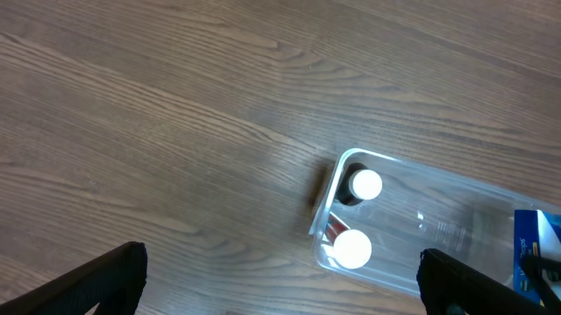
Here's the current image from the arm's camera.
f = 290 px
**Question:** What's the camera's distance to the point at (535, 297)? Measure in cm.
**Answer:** 27.6

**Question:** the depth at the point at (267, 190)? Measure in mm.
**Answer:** 392

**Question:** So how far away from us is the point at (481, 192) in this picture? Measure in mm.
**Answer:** 401

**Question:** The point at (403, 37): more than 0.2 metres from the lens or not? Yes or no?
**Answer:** Yes

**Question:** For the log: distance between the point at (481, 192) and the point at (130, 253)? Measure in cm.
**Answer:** 45.7

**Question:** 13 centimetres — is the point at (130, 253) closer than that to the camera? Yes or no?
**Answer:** Yes

